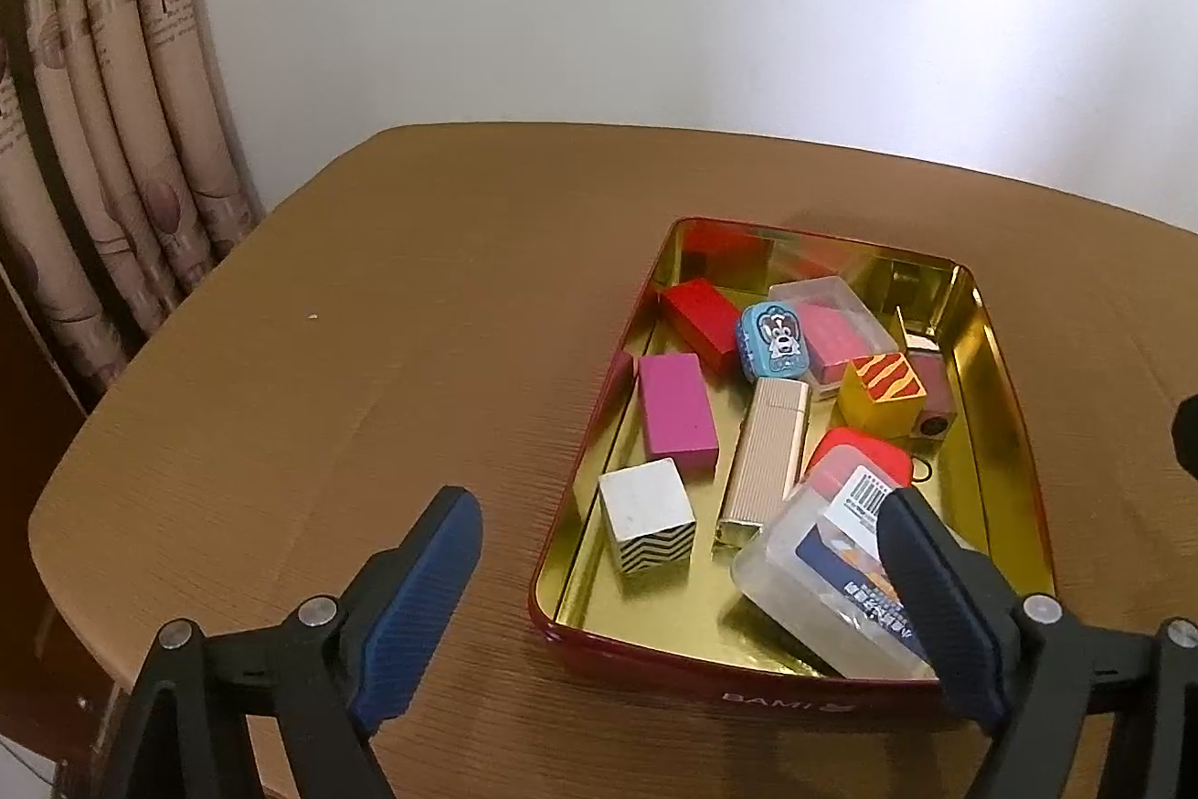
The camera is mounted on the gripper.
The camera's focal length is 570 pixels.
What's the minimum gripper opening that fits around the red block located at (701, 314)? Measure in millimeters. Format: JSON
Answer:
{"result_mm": 33}
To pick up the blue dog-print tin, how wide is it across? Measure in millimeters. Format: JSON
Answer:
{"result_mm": 33}
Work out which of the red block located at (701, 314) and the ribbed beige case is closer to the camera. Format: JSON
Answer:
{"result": "ribbed beige case"}
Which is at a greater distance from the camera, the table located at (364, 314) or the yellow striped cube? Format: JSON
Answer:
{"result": "table"}
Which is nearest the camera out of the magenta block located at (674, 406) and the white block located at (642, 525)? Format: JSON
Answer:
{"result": "white block"}
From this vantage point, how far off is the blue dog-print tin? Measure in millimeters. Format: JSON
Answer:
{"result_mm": 266}
